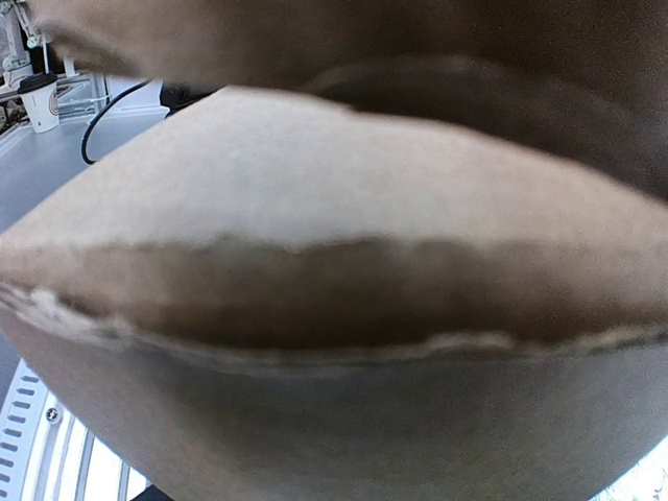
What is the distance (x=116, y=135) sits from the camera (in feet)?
1.632

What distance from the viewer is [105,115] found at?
0.570 meters

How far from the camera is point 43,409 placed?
0.168 metres

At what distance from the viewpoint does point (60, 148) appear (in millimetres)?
459

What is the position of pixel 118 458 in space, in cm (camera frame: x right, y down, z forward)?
(-13.0, 12.6, 16.0)

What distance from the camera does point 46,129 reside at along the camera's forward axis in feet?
1.705

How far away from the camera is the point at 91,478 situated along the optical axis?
0.145 metres

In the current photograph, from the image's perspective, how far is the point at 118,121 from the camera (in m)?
0.548

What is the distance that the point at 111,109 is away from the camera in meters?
0.597

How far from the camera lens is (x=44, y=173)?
0.394 m

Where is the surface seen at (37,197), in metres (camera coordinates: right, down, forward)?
(-0.390, -0.066, 0.348)
